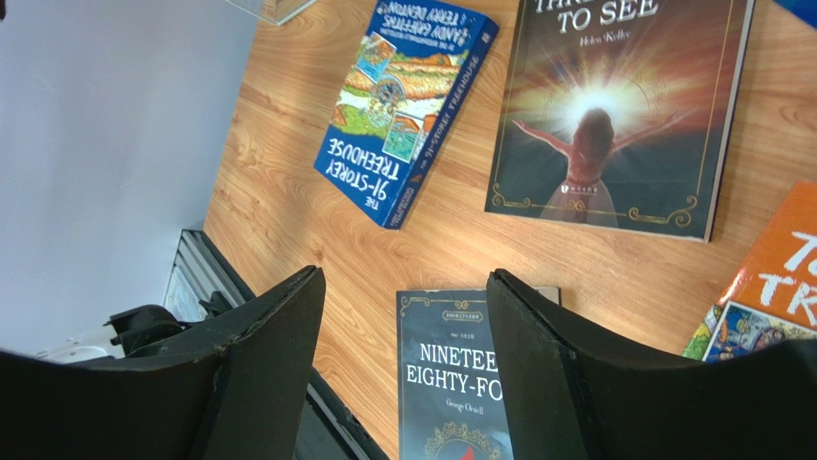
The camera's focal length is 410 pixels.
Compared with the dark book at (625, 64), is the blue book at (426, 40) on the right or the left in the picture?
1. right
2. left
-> 2
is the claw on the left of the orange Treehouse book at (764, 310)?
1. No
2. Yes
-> 2
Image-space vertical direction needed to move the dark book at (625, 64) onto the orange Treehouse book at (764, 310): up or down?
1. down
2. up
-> 1
